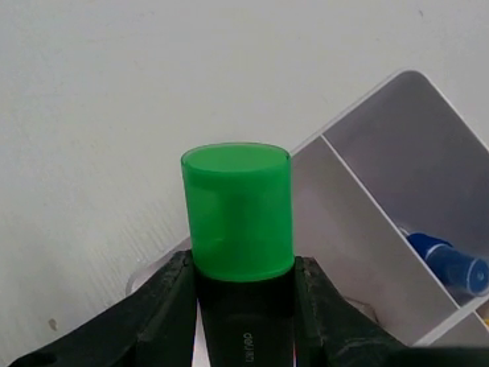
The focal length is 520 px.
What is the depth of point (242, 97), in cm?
35.4
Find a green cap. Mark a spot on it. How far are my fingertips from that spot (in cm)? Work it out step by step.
Where the fingertips would meet: at (246, 261), depth ≈ 14.9 cm
Green cap: at (238, 192), depth ≈ 11.9 cm
Ahead = object depth − fingertip depth = 11.9 − 14.9 = -3.0 cm
Right of the fingertips ≈ -0.1 cm
Down from the fingertips ≈ -1.9 cm
Distance = √(ahead² + right² + down²) = √((-3.0)² + (-0.1)² + (-1.9)²) = 3.6 cm
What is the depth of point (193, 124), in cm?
33.6
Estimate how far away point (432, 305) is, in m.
0.222
